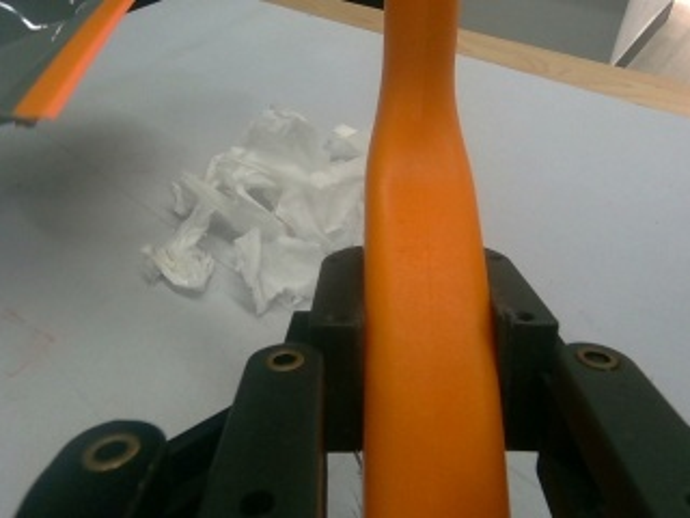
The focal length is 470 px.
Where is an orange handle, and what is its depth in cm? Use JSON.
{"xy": [436, 475], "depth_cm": 6.8}
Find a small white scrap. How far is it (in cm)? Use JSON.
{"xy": [281, 188], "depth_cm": 26.3}
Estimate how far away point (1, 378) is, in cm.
21.8
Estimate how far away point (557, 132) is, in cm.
33.6
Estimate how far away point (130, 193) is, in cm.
31.1
